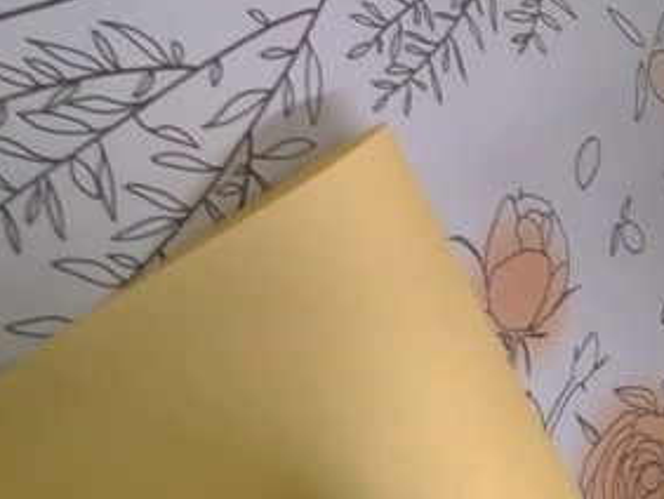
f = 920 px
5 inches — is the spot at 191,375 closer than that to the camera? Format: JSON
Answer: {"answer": true}
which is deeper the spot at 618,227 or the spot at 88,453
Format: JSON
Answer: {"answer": "spot at 618,227"}
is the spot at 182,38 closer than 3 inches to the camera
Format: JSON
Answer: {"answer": false}
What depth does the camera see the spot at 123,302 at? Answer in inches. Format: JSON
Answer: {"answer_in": 3.5}
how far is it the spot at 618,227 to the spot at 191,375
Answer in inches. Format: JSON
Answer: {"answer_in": 2.8}
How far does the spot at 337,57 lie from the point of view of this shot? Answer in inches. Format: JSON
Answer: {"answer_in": 4.2}
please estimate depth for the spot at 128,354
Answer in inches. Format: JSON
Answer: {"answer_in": 3.5}
